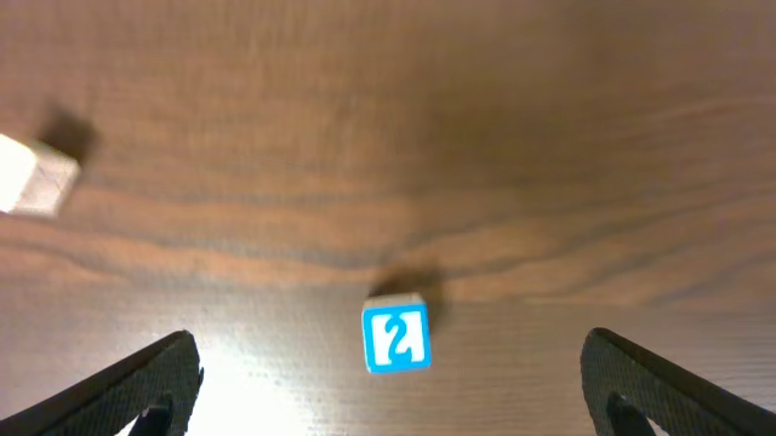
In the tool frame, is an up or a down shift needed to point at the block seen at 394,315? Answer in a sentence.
You'd move down.
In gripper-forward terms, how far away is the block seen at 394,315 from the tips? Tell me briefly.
Still 0.074 m.
